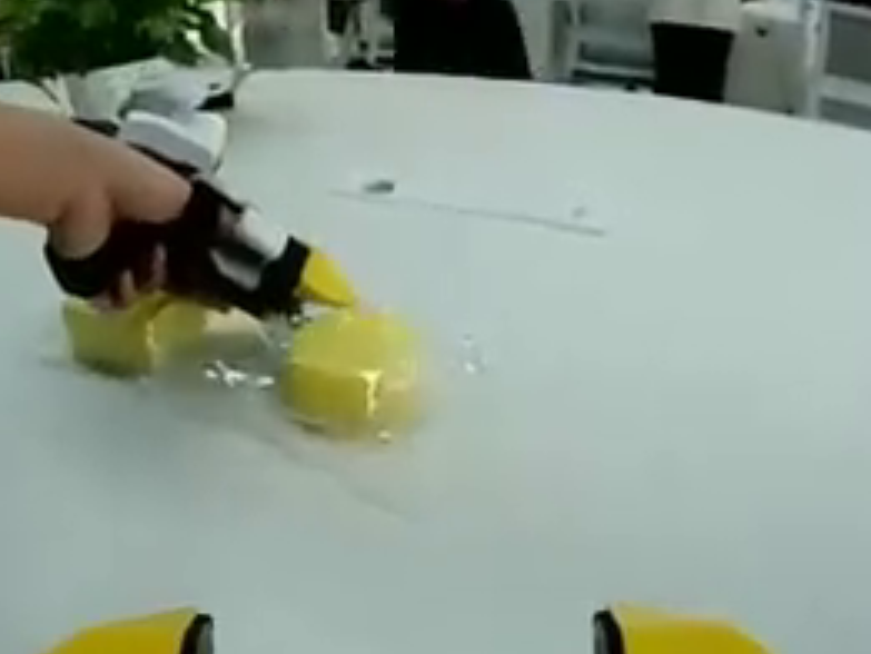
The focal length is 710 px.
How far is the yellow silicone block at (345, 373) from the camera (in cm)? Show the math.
Actual size ≈ 7.9 cm
Edges: (281, 373), (418, 373)
Apparent size = 418 - 281 = 137 px
Distance from the camera = focal length * actual size / apparent size = 710 * 7.9 / 137 = 40.9 cm
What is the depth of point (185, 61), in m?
0.895
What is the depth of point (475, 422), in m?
0.398
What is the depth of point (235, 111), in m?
1.100
